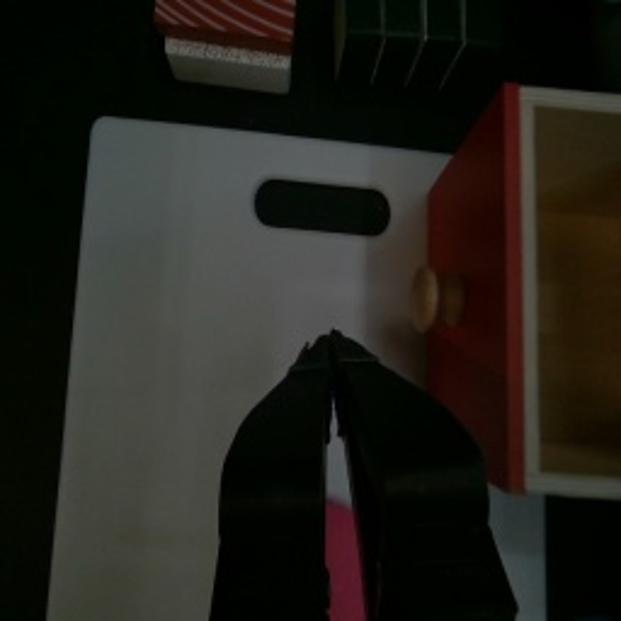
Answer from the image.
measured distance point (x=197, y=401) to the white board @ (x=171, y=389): 0.7 in
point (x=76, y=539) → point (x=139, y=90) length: 8.4 in
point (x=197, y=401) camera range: 9.1 in
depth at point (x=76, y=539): 8.6 in
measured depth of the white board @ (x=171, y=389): 9.1 in
